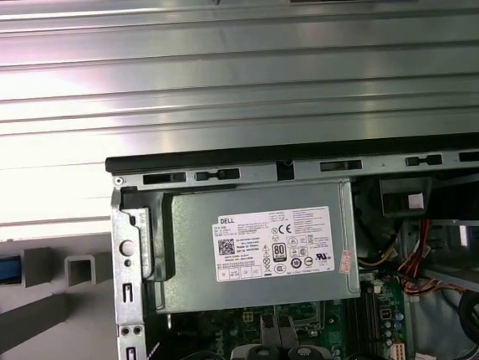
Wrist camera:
Tip to tip, the white sticker at (256,250) measures about 0.077 m.
The white sticker at (256,250) has a width of 0.042 m.
Along the camera's viewing axis, the ribbed metal table at (239,74) is 0.383 m out.
